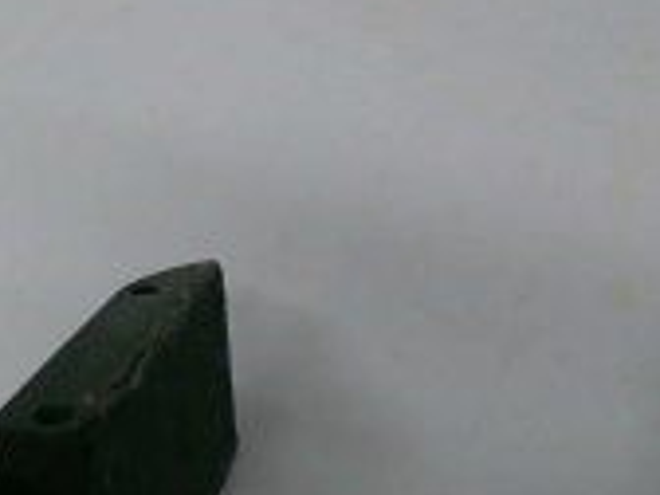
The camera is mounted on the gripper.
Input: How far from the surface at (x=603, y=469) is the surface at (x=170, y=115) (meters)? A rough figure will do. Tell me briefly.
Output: About 0.08 m.
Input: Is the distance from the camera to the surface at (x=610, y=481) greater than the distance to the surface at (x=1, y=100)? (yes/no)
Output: No.
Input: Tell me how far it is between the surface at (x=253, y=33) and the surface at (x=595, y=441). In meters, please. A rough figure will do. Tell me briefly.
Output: Looks like 0.09 m.
